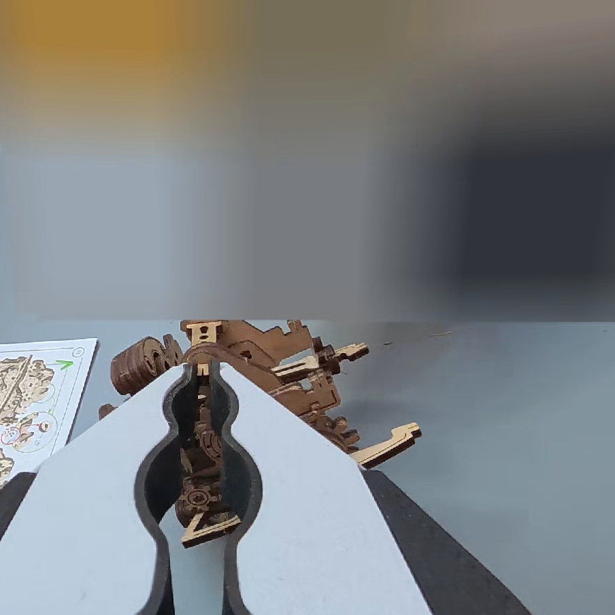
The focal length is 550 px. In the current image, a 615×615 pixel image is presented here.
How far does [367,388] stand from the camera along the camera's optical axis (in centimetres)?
23.7

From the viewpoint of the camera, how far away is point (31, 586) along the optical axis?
0.06 metres

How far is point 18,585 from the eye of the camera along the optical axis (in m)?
0.06

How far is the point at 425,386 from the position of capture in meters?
0.24

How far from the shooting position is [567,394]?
0.23 meters

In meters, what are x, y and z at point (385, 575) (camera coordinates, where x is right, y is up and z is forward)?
(0.011, -0.038, 0.073)

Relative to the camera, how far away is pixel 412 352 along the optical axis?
25.1 centimetres

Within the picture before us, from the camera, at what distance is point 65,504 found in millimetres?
79

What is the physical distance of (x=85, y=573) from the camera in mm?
66

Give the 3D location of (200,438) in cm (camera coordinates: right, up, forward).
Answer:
(-3.0, -3.8, 14.7)

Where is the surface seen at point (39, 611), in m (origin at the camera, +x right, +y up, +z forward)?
(-0.034, -0.039, 0.060)

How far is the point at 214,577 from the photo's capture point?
0.18 metres
